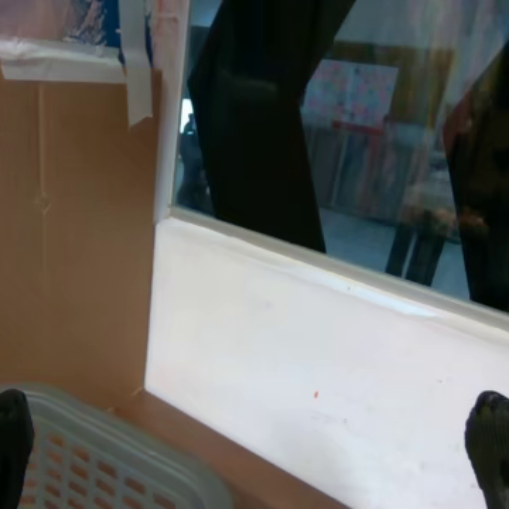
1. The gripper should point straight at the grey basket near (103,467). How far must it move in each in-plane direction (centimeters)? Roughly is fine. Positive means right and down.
(-14, +31)
